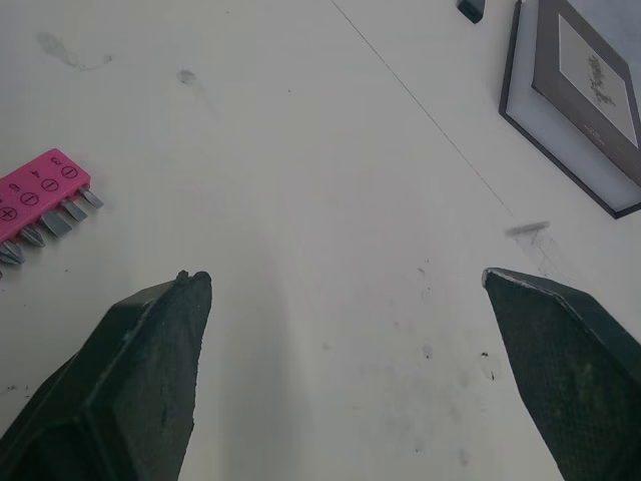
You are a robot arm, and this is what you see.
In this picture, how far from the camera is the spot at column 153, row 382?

~0.064 m

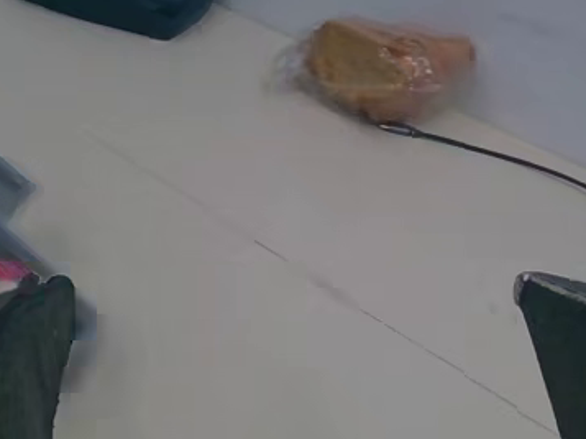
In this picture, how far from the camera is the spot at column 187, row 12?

~0.677 m

